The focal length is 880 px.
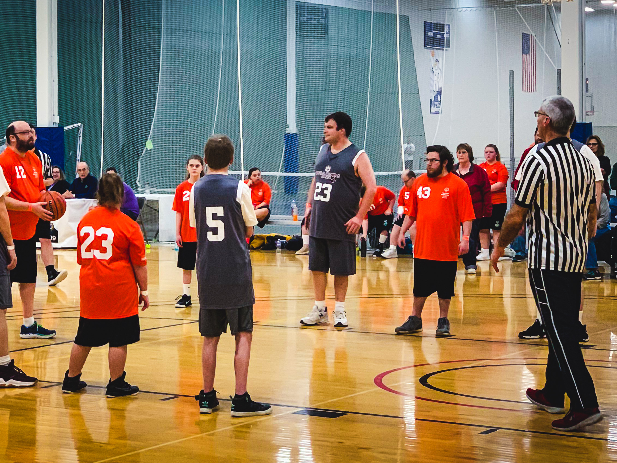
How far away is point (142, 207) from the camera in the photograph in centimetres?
1901

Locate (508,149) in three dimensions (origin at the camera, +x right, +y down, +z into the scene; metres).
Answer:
(3.84, -1.58, 17.04)

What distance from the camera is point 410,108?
18.0 meters

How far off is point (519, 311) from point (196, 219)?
509 cm

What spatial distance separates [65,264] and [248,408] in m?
10.1

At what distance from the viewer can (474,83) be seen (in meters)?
17.5

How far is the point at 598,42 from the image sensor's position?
15.6m

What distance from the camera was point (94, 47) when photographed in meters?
20.8

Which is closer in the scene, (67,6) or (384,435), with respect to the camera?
(384,435)

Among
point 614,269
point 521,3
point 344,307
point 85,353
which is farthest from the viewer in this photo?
point 521,3

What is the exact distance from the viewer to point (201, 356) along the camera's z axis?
585 cm

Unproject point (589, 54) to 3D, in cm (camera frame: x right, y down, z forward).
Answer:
(491, -309, 1555)

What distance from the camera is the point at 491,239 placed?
617 inches

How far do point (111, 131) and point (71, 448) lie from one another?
17.0 meters

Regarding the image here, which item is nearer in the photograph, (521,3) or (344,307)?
(344,307)

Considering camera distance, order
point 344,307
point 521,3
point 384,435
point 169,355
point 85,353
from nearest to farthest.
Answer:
point 384,435 < point 85,353 < point 169,355 < point 344,307 < point 521,3

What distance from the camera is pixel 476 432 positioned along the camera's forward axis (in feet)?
14.7

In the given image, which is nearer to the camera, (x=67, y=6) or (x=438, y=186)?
(x=438, y=186)

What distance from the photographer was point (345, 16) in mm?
19261

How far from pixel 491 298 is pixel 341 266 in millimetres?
3017

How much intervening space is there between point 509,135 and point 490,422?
41.4 ft

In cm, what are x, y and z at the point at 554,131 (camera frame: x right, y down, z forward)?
(136, -55, 492)

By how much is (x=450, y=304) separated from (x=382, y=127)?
9.22m
